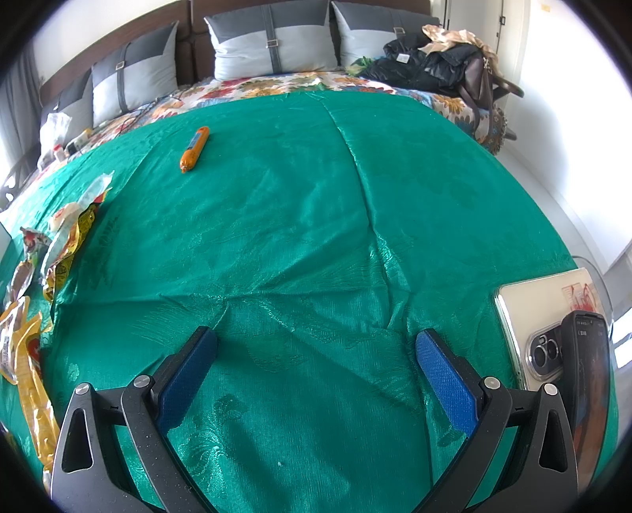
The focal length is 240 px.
Query: Can you measure the orange sausage stick at (194, 149) to the surface at (418, 444), in metres? No need to be exact. Answer in a sentence.
Result: The straight-line distance between the orange sausage stick at (194, 149) and the surface at (418, 444) is 0.30 m.
Query: How far is the orange sausage stick at (194, 149) from where the picture was taken, in metres? No need to be exact. Answer in a sentence.
Result: The camera sees the orange sausage stick at (194, 149) at a depth of 0.21 m.
Query: What is the Euclidean distance between the surface at (329, 169) and the surface at (142, 150), in metres? No need to be exact. Answer in a sentence.
Result: The Euclidean distance from the surface at (329, 169) to the surface at (142, 150) measures 0.28 m.
Query: From where this photo was taken, how far away is the surface at (418, 444), in metres? No need to be exact. Answer in a sentence.
Result: The surface at (418, 444) lies at roughly 0.08 m from the camera.
Query: The surface at (323, 199) is how far from the surface at (175, 169), in metres? No need to be exact. Answer in a sentence.
Result: Between the surface at (175, 169) and the surface at (323, 199), the distance is 0.17 m.
Query: Compute the depth of the surface at (309, 423) in camera coordinates. (in metres) No need to be exact. Answer in a sentence.
Result: The z-distance from the camera to the surface at (309, 423) is 0.09 m.
Query: Out of the surface at (142, 150) and the surface at (456, 317), which one is the farther away? Answer in a sentence.
Result: Of the pair the surface at (142, 150) and the surface at (456, 317), the one farther out is the surface at (142, 150).
Query: Depth estimate for the surface at (329, 169), please. (in metres) No need to be exact. Answer in a sentence.
Result: The estimated depth of the surface at (329, 169) from the camera is 0.20 m.
